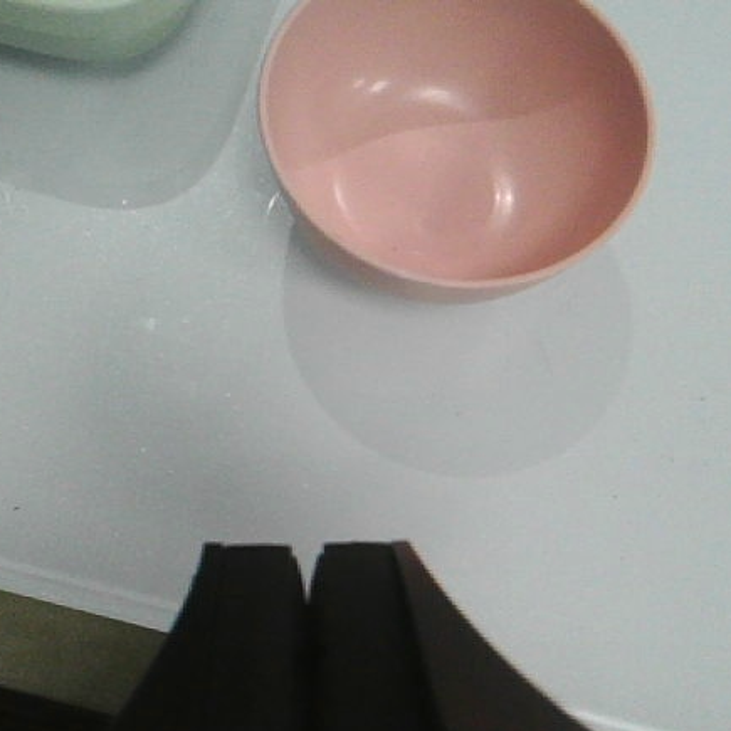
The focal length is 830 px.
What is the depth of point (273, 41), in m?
0.283
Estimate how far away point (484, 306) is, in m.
0.327
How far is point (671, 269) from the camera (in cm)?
33.5
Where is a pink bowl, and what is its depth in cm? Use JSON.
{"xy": [456, 141], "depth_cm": 32.5}
